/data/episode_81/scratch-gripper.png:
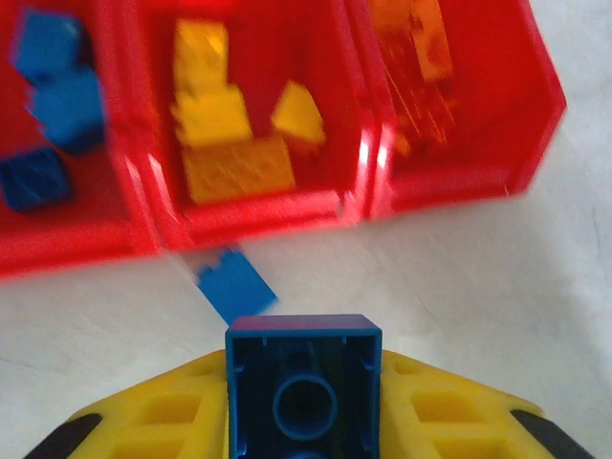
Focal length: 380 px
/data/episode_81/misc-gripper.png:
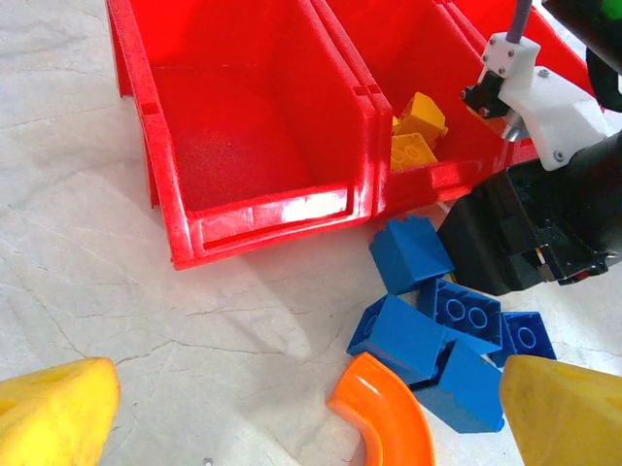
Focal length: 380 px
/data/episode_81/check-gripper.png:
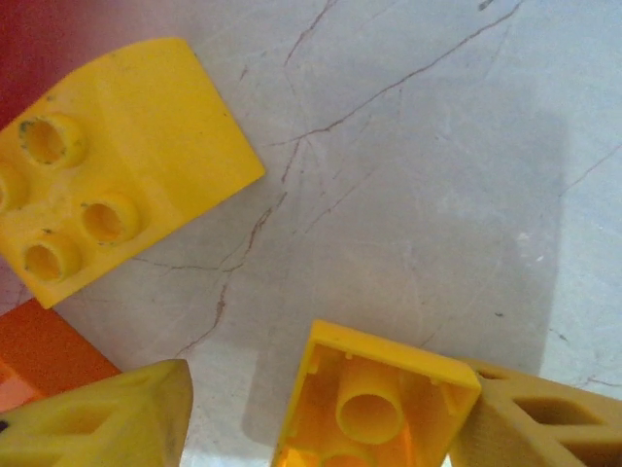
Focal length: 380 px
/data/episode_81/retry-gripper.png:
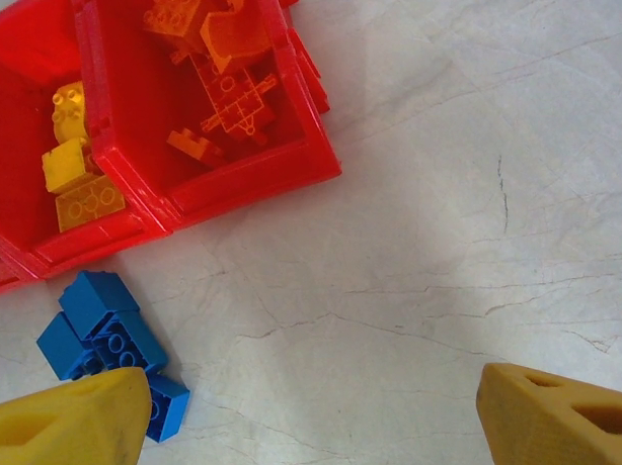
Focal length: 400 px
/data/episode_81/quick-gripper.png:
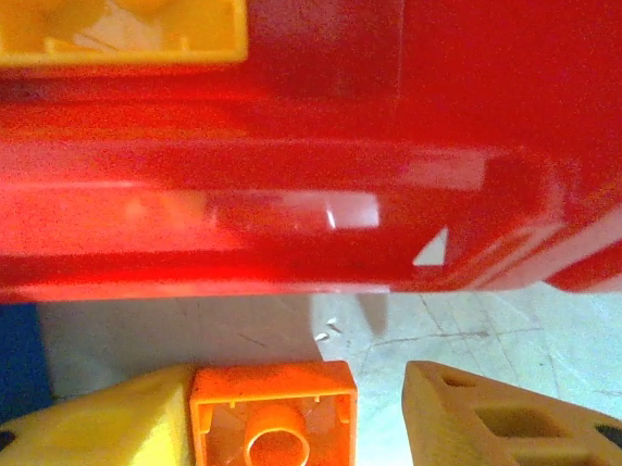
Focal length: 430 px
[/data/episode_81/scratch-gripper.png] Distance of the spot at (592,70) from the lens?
The depth is 331 mm.

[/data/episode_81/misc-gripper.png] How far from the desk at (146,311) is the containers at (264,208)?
Best guess: 82 mm.

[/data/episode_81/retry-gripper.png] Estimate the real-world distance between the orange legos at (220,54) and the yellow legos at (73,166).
approx 140 mm

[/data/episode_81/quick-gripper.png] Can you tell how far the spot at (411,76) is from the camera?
It's about 76 mm away.

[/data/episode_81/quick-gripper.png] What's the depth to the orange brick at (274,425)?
Looks like 82 mm.

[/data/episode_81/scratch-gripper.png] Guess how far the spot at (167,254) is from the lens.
244 mm, roughly.

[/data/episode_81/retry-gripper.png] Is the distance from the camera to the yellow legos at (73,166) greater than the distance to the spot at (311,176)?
Yes.

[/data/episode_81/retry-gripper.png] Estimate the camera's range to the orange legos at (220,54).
That's 249 mm.

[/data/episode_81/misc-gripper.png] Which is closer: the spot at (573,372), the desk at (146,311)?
It's the spot at (573,372).

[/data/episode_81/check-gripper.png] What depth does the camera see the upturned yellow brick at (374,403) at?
Somewhere near 78 mm.

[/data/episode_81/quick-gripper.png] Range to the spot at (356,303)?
About 93 mm from the camera.

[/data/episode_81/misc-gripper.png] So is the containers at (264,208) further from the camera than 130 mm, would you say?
Yes.

